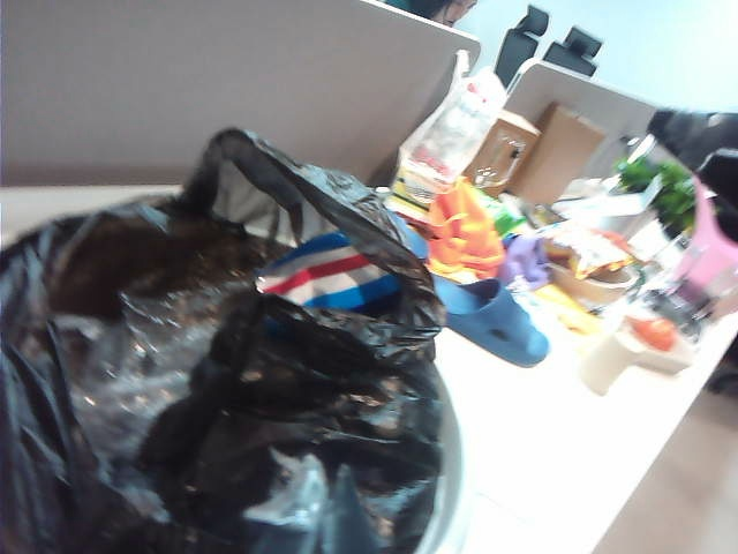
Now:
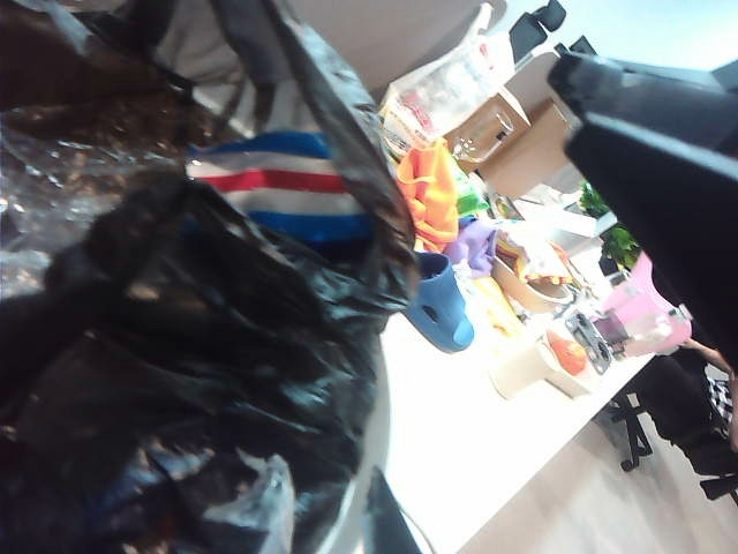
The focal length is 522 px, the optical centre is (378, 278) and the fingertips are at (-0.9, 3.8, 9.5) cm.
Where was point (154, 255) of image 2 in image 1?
[252, 349]
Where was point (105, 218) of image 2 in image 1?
[218, 334]
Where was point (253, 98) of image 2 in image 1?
[287, 217]
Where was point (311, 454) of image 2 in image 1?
[397, 459]
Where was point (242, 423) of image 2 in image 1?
[340, 445]
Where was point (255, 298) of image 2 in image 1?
[324, 358]
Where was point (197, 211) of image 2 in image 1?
[271, 312]
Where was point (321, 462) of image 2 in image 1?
[406, 464]
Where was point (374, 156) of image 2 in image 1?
[380, 232]
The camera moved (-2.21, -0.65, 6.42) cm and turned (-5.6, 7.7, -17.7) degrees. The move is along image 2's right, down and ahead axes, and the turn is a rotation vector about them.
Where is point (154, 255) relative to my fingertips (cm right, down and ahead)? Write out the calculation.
In image 1: (252, 349)
Lens distortion: small, but the shift is too small to rely on once the turn is undone
Estimated depth ≈ 13.0 cm
Right of the camera = (x - centre x) * depth / focal length = (154 - 378) * 13.0 / 522 = -5.6 cm
Down from the camera = (y - centre y) * depth / focal length = (255 - 278) * 13.0 / 522 = -0.6 cm
Offset = (right, down, depth) - fingertips = (-5.6, -0.6, 13.0) - (-0.9, 3.8, 9.5) = (-4.7, -4.4, 3.5) cm
Between the fingers? no
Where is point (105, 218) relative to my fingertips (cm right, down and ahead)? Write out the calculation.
In image 1: (218, 334)
Lens distortion: small, but the shift is too small to rely on once the turn is undone
Estimated depth ≈ 12.3 cm
Right of the camera = (x - centre x) * depth / focal length = (105 - 378) * 12.3 / 522 = -6.4 cm
Down from the camera = (y - centre y) * depth / focal length = (218 - 278) * 12.3 / 522 = -1.4 cm
Offset = (right, down, depth) - fingertips = (-6.4, -1.4, 12.3) - (-0.9, 3.8, 9.5) = (-5.5, -5.2, 2.8) cm
Between the fingers? no
